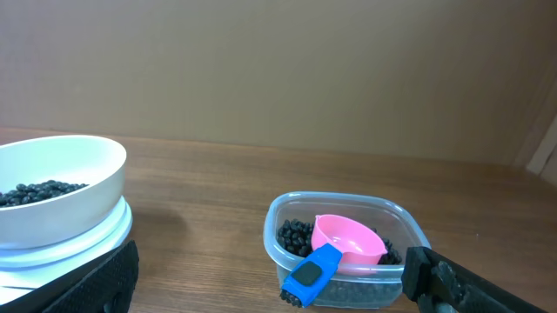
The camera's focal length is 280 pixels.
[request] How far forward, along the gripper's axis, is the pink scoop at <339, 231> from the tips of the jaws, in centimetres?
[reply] Estimated 18.2 cm.
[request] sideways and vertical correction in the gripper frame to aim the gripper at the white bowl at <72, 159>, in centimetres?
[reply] It's 27.2 cm to the left and 8.8 cm down in the gripper's frame.
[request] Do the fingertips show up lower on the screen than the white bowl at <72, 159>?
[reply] Yes.
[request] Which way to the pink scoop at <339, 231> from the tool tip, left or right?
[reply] Easy: right.
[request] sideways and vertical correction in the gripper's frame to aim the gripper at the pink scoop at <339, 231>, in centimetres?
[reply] To center the pink scoop at <339, 231> on the tool axis, the gripper moves 7.1 cm to the right and 13.8 cm down.
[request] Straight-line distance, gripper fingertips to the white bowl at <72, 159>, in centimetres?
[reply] Around 38.9 cm to the white bowl at <72, 159>.
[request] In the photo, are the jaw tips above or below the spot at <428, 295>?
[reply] In the photo, the jaw tips are above the spot at <428, 295>.
